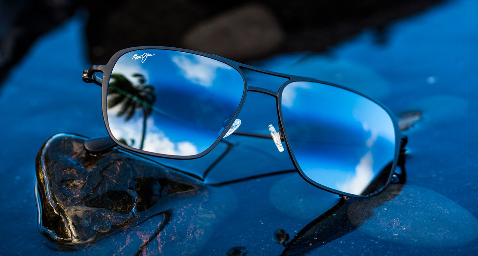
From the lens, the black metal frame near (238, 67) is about 8 inches away.
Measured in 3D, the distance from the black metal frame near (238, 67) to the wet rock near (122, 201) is 3 inches.
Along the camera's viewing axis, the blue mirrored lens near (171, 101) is 8 inches out.
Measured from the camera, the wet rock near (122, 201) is 7 inches away.
